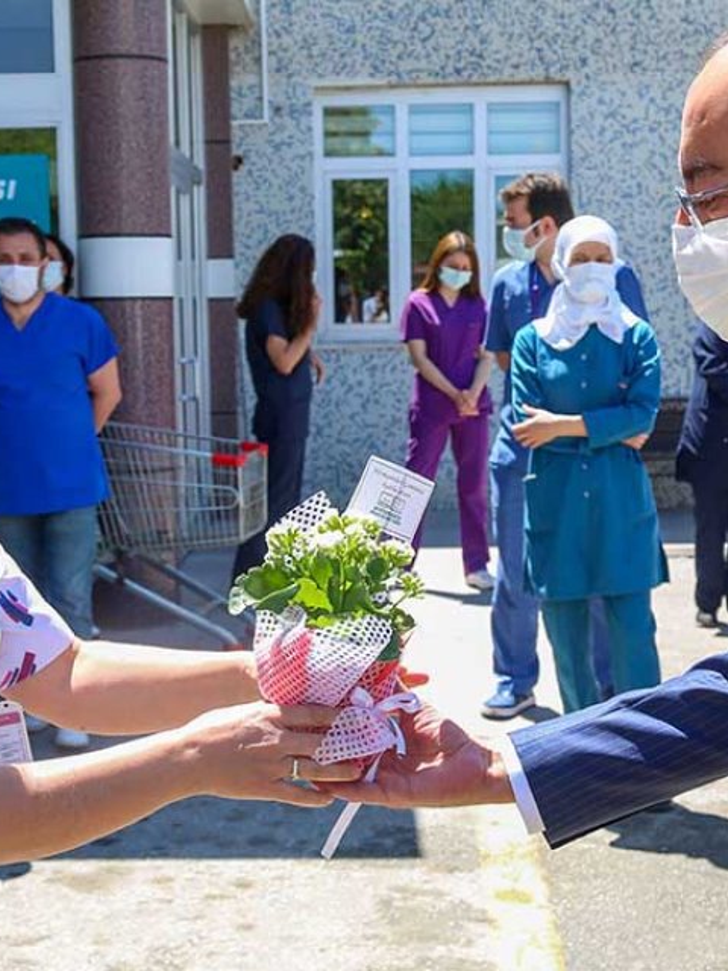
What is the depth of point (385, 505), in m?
2.619
